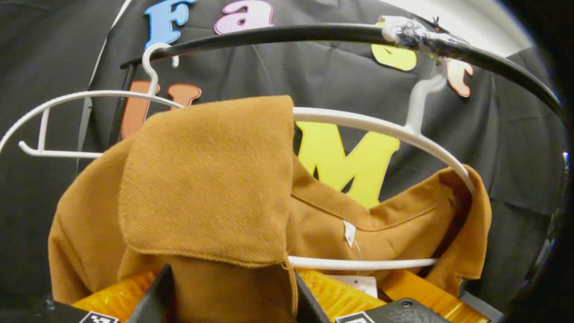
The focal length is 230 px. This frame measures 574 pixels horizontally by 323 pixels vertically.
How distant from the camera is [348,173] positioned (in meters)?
0.692

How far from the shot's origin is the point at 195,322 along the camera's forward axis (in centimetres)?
8.5

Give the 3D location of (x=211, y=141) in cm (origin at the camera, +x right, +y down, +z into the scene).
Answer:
(-2.8, -0.9, 8.0)

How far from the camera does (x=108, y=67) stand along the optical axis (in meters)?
0.629

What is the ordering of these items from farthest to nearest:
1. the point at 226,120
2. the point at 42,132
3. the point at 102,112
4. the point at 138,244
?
the point at 102,112 → the point at 42,132 → the point at 226,120 → the point at 138,244

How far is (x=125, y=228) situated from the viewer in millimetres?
61

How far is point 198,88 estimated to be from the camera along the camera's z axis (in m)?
0.679

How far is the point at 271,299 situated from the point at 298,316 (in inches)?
0.77

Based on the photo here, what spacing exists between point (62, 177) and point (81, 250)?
32.82 inches

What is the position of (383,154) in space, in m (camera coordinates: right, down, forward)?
(0.311, -0.028, 0.675)

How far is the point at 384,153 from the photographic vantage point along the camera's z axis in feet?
2.214

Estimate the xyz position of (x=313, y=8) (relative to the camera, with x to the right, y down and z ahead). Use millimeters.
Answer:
(145, -647, 669)

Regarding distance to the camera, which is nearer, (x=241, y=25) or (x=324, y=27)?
(x=324, y=27)

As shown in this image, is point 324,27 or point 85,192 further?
point 324,27

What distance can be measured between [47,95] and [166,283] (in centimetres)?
89.5

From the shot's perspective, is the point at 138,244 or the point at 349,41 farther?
the point at 349,41

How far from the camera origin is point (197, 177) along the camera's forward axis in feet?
0.241

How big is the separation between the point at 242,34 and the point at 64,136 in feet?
2.729

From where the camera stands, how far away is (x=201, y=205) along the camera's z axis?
70 mm

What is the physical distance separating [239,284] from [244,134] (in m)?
0.076

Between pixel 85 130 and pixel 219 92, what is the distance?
0.594 meters

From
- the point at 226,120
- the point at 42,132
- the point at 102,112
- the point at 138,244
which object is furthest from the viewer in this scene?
the point at 102,112

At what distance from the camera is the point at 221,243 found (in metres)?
0.066
